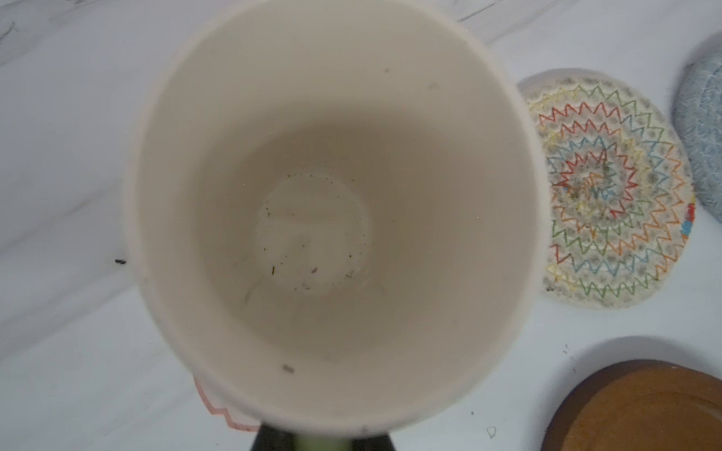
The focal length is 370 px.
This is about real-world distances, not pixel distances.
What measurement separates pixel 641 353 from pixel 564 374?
3.8 cm

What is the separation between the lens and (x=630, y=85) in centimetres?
20.2

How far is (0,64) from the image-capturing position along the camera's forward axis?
0.161 m

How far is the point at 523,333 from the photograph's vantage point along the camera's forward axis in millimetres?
185

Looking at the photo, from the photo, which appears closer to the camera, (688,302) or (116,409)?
(116,409)

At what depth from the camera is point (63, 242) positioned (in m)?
0.160

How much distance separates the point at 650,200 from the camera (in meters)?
0.192

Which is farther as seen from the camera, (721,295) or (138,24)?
(721,295)

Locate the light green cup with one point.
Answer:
[330,204]

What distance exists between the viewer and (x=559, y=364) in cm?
18.6

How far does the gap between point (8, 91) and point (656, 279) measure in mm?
324

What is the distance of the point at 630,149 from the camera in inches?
7.58

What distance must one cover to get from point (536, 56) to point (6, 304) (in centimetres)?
28.1

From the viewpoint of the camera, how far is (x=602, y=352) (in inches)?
7.45

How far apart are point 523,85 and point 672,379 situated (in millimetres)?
139

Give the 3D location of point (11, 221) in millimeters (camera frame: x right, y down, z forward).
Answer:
(-165, -2, 157)

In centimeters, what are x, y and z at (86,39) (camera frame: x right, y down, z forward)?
(-14.0, -8.8, 16.7)

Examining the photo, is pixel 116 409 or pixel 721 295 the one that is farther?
pixel 721 295
